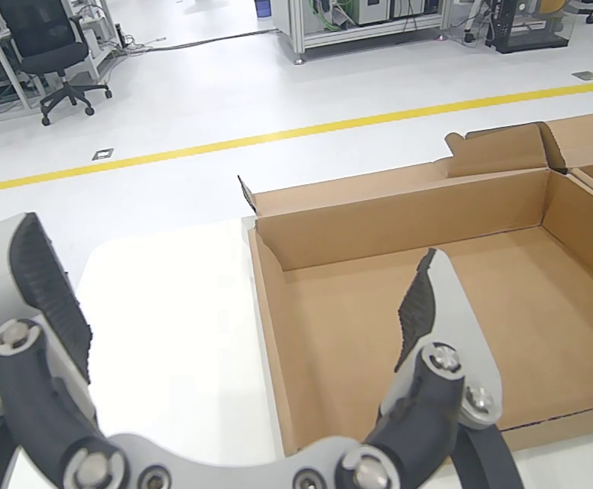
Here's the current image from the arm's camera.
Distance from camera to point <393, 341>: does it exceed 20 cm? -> Yes.
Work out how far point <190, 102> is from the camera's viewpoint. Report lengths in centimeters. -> 254
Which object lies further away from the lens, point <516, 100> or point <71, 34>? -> point <71, 34>
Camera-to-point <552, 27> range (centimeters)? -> 272
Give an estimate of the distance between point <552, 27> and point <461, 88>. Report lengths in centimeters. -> 108
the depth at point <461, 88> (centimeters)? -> 234
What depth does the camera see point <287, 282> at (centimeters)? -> 39
